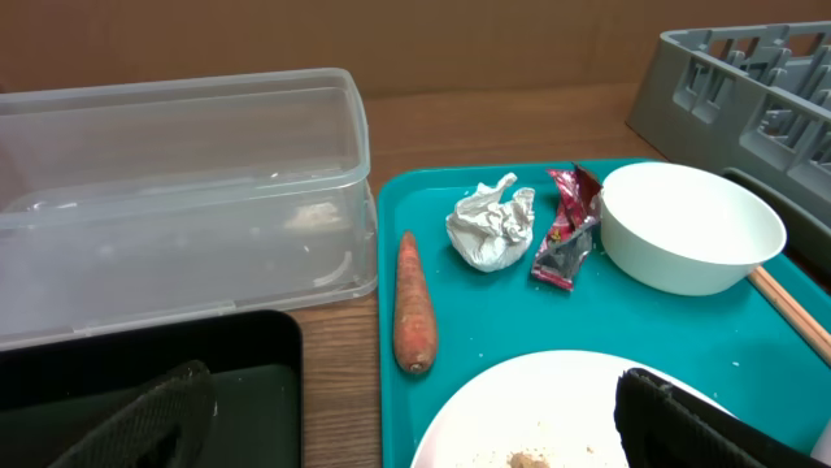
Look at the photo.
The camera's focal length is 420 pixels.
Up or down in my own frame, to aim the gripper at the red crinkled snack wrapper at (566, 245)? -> down
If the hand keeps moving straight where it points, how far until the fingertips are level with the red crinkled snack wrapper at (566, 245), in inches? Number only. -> 7.5
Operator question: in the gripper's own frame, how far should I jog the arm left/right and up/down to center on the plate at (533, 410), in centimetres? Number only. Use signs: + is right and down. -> [+6.5, +11.5]
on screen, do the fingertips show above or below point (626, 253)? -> below
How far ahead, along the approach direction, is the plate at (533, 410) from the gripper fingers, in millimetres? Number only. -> 95
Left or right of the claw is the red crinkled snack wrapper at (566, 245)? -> right
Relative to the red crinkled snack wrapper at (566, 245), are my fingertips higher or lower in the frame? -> lower
